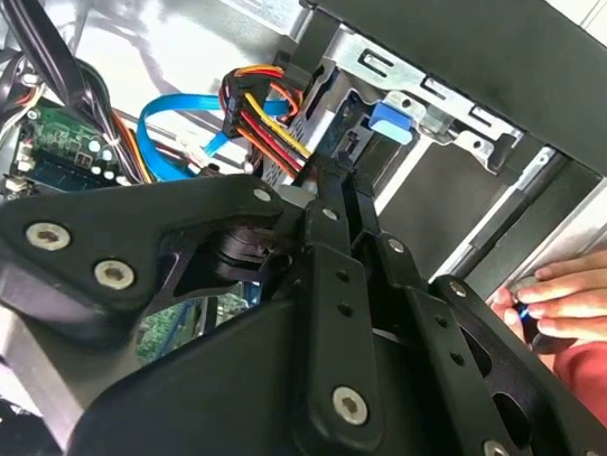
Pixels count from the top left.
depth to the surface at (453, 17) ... 13.5 cm
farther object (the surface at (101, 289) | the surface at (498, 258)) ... the surface at (498, 258)
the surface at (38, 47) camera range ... 17.4 cm
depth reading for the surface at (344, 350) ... 7.2 cm
